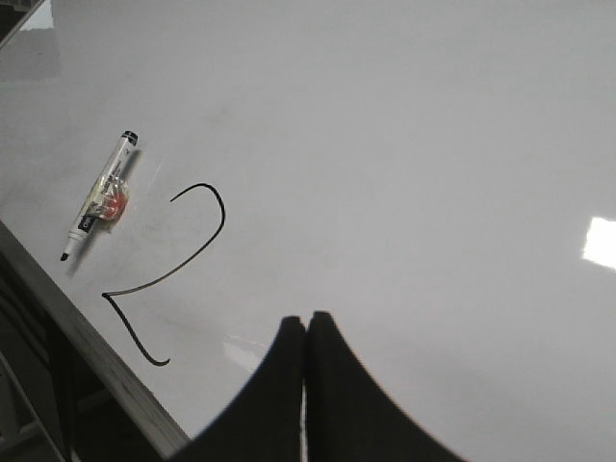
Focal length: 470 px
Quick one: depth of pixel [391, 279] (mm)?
298 millimeters.
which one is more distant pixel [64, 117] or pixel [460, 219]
Pixel [64, 117].
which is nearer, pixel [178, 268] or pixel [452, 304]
Pixel [452, 304].
